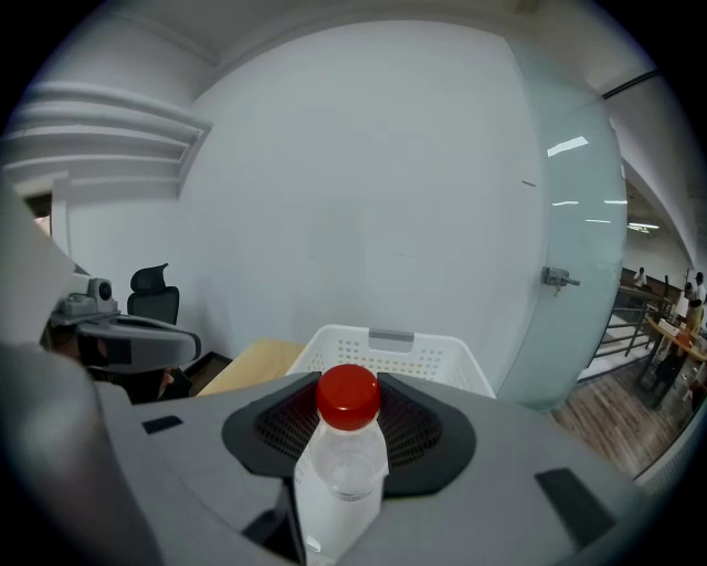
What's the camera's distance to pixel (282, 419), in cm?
6.4 centimetres.
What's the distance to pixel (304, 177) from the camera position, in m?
0.694 metres.
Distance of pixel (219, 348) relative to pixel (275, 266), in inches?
44.8 inches.
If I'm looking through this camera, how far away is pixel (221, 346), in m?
1.255 metres.
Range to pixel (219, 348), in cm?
127.8 centimetres.
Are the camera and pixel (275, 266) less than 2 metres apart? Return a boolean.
True
